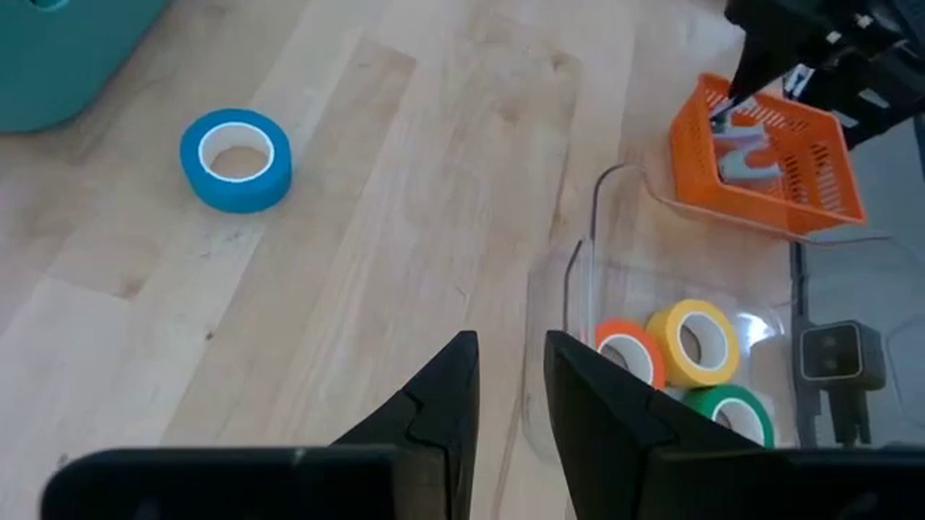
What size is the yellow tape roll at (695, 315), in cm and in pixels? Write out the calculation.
Actual span ≈ 6.0 cm
Edge pixels: (678, 302), (712, 385)
Span in pixels = √((712 - 678)² + (385 - 302)²) = 90 px
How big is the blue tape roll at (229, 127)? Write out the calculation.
Actual span ≈ 6.6 cm
Edge pixels: (235, 109), (235, 211)
Span in pixels = 211 - 109 = 102 px
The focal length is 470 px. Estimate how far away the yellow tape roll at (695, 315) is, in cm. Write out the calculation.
Depth = focal length × actual span / span in pixels = 470 × 6.0 / 90 = 31.3 cm
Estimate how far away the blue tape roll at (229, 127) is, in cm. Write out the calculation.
Depth = focal length × actual span / span in pixels = 470 × 6.6 / 102 = 30.4 cm
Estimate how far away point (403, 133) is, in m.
0.352
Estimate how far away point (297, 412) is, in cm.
26.7
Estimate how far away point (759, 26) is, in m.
0.284
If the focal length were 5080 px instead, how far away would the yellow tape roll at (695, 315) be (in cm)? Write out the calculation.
Depth = focal length × actual span / span in pixels = 5080 × 6.0 / 90 = 338.7 cm
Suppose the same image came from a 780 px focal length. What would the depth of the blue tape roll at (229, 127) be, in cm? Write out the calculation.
Depth = focal length × actual span / span in pixels = 780 × 6.6 / 102 = 50.5 cm
